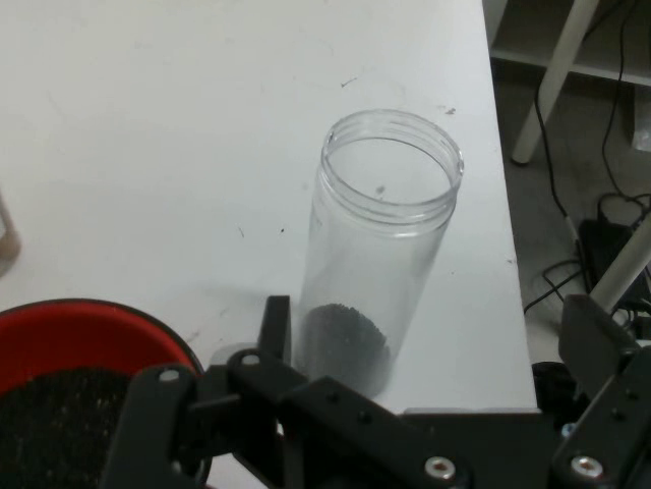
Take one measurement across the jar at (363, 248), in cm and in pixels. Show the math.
Physical size: about 6.0 cm
Edges: (308, 235), (431, 266)
Apparent size = sqrt((431 - 308)^2 + (266 - 235)^2) = 127 px
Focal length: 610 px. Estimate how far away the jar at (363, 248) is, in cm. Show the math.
Depth = focal length * physical size / apparent size = 610 * 6.0 / 127 = 28.8 cm
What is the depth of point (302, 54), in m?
0.608
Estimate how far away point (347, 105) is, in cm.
56.4
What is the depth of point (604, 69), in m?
1.228
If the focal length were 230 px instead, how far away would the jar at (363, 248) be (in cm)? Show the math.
Depth = focal length * physical size / apparent size = 230 * 6.0 / 127 = 10.9 cm
